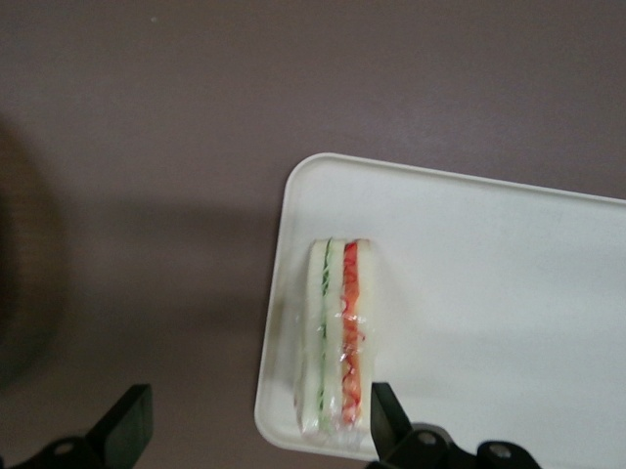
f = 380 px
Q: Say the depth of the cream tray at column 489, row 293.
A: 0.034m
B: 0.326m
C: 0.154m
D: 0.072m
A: B
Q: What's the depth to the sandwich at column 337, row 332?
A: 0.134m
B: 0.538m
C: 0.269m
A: C
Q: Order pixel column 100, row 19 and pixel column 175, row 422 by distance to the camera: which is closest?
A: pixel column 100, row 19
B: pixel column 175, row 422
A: A
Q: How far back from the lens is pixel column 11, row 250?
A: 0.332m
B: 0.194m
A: A
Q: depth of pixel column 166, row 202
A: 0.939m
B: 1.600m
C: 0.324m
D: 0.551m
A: C
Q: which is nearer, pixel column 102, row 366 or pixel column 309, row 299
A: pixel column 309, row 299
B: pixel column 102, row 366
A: A
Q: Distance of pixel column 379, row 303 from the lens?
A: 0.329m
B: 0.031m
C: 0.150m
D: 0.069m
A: A
